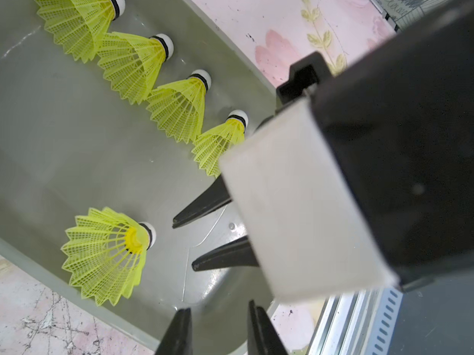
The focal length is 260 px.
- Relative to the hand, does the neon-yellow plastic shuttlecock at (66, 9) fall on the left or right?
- Left.
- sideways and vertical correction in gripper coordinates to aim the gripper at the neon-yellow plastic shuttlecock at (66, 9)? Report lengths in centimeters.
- Left 14.4 cm, then up 11.2 cm.
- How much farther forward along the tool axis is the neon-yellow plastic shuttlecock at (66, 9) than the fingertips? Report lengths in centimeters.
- About 22.1 cm.
